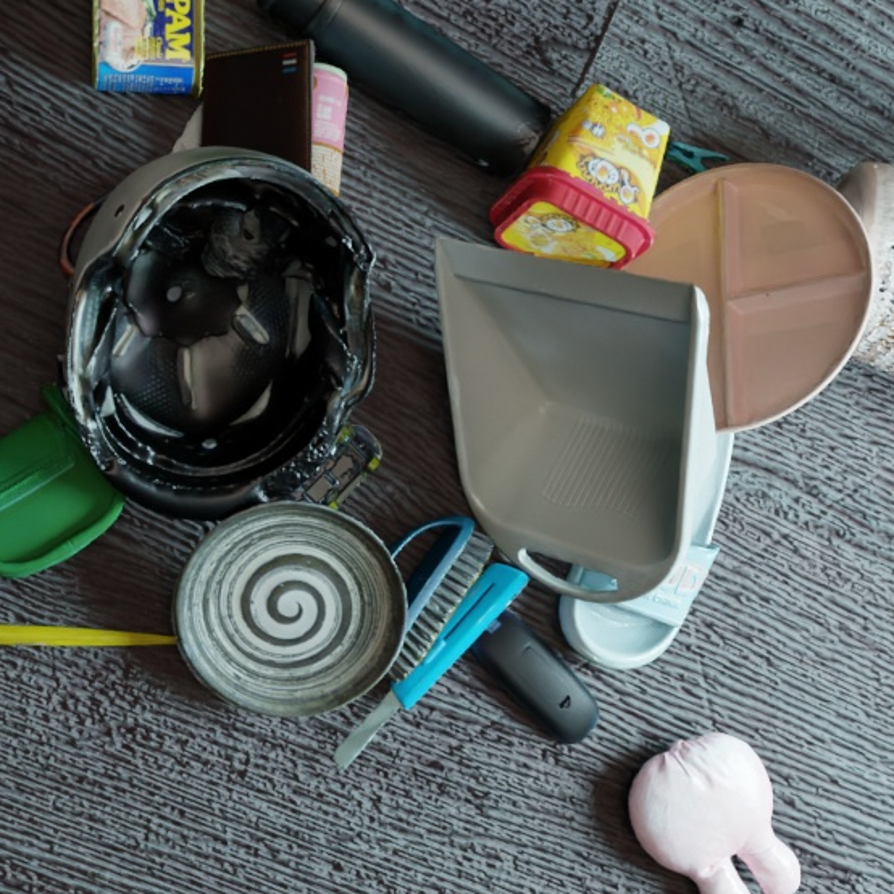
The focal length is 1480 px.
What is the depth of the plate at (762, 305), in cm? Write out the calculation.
Edges: (690, 176), (817, 394)
Physical span across the line of sight: about 20.0 cm
Apparent span = sqrt((817 - 690)^2 + (394 - 176)^2) = 252 px
Depth = focal length * physical span / apparent span = 1480 * 20.0 / 252 = 117.5 cm
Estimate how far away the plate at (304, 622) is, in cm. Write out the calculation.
Edges: (173, 609), (406, 609)
Physical span across the line of sight: about 17.7 cm
Apparent span = 406 - 173 = 233 px
Depth = focal length * physical span / apparent span = 1480 * 17.7 / 233 = 112.4 cm
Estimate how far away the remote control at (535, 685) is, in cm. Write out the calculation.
Edges: (488, 628), (589, 733)
Physical span across the line of sight: about 11.9 cm
Apparent span = sqrt((589 - 488)^2 + (733 - 628)^2) = 146 px
Depth = focal length * physical span / apparent span = 1480 * 11.9 / 146 = 120.6 cm
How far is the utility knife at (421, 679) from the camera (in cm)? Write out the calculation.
Edges: (514, 567), (340, 770)
Physical span across the line of sight: about 21.4 cm
Apparent span = sqrt((514 - 340)^2 + (770 - 567)^2) = 267 px
Depth = focal length * physical span / apparent span = 1480 * 21.4 / 267 = 118.6 cm
